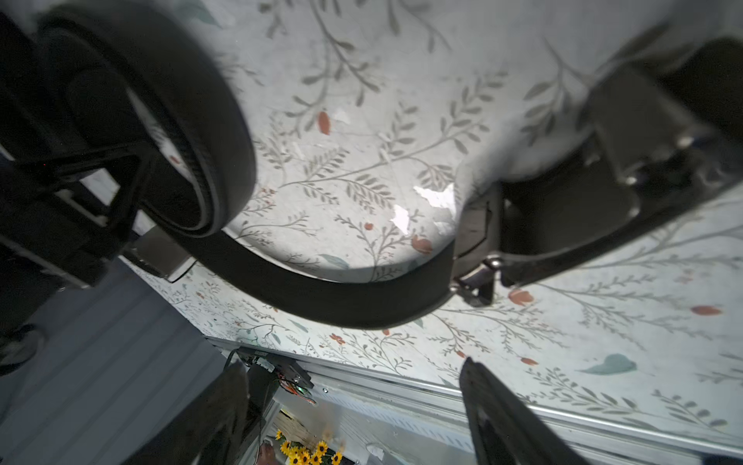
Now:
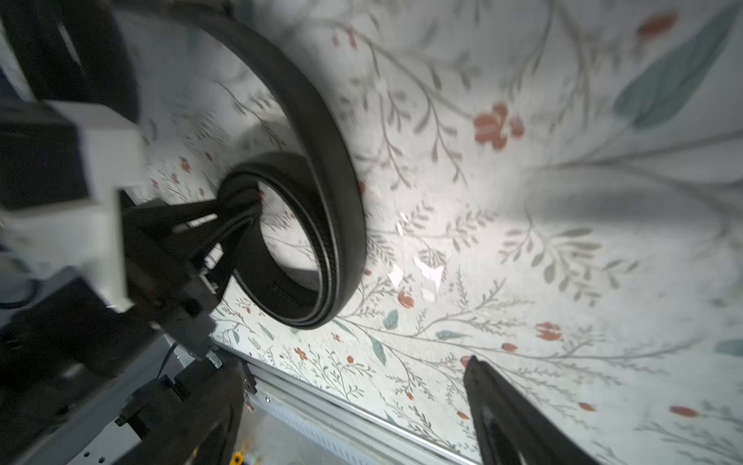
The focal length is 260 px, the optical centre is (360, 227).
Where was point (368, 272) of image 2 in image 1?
[369, 226]
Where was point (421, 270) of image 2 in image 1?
[427, 199]
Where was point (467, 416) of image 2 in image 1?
[535, 361]
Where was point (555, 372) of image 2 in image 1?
[646, 276]
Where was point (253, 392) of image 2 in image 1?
[310, 386]
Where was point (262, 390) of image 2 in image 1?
[318, 382]
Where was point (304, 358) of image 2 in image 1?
[342, 342]
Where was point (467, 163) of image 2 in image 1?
[440, 12]
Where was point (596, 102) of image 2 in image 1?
out of view
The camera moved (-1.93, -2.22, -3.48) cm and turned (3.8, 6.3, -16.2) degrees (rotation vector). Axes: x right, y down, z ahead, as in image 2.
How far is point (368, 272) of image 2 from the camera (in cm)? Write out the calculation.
Same point in image 1: (369, 226)
Lens distortion: small
With the camera's turn undone = (369, 226) rotated by (-3.8, -6.3, 16.2) degrees = (338, 242)
Parallax in x = 338 - 368 = -30 px
Pixels from centre = 338 - 360 = -22 px
Depth = (focal length * move right - pixels from centre * move ahead) / parallax = (260 * (-1.93) - (-22) * (-3.48)) / (-30) = (-501.8 - 76.56) / (-30) = -578.36 / (-30) = 19.3 cm
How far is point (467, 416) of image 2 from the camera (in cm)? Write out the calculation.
Same point in image 1: (535, 361)
Lens distortion: small, but non-square pixels can throw off triangulation
Depth by eye ~ 20.3 cm
